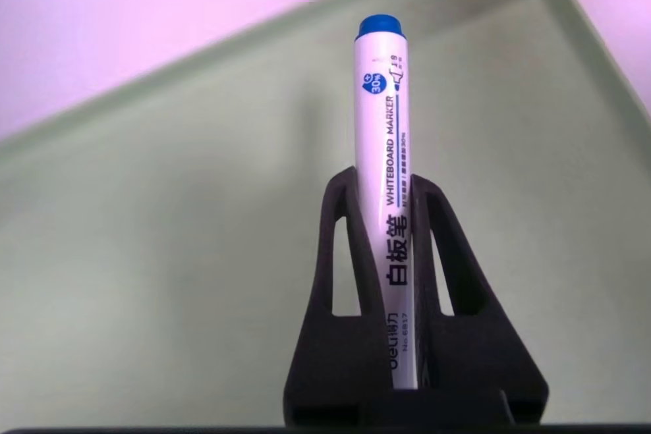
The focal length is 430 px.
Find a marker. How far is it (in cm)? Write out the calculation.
Location: (381, 116)
Endpoints: (359, 202), (409, 201)
Size in pixels = √((409 − 359)² + (202 − 201)²) = 50 px
Physical size ≈ 1.6 cm
Depth = focal length × physical size ÷ size in pixels = 430 × 1.6 ÷ 50 = 13.8 cm
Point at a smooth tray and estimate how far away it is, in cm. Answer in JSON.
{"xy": [124, 225], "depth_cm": 22.1}
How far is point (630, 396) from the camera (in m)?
0.180
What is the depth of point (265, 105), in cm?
22.5
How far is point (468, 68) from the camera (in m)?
0.217
